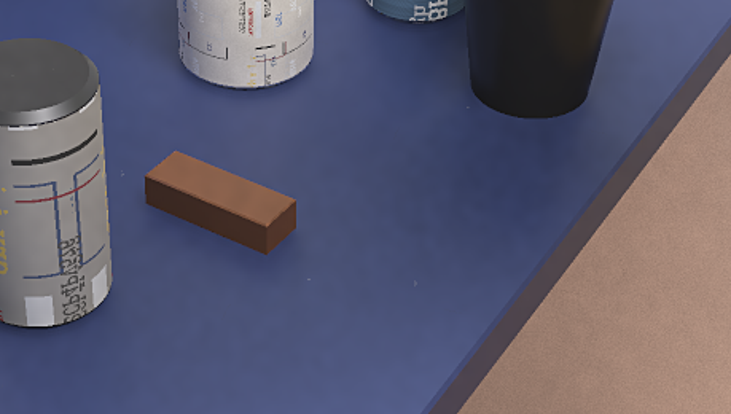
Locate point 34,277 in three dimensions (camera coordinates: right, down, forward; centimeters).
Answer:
(-14.9, 3.2, 87.3)

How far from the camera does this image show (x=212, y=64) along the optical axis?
41.16 inches

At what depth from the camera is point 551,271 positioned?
37.98 inches

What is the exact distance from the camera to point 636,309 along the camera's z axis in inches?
64.75

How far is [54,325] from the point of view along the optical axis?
0.89 metres

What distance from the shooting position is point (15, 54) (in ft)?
2.81

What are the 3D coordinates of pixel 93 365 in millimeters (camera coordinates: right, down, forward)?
(-123, 72, 878)

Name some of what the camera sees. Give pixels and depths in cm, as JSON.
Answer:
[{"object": "block", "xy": [220, 203], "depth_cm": 94.5}, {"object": "can", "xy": [32, 180], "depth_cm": 84.0}]

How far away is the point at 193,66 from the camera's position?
3.465 feet

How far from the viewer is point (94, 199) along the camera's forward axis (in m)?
0.87

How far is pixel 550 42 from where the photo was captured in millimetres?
1006
